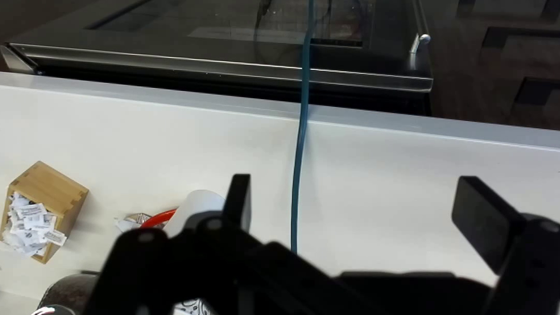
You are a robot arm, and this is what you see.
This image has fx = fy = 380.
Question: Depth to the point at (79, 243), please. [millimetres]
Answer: 730

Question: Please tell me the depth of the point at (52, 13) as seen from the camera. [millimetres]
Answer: 847

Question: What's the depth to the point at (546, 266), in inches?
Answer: 3.6

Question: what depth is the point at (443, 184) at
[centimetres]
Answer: 45.7

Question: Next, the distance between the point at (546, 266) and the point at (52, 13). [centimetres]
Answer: 101.2

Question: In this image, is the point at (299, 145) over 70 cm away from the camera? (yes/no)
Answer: no

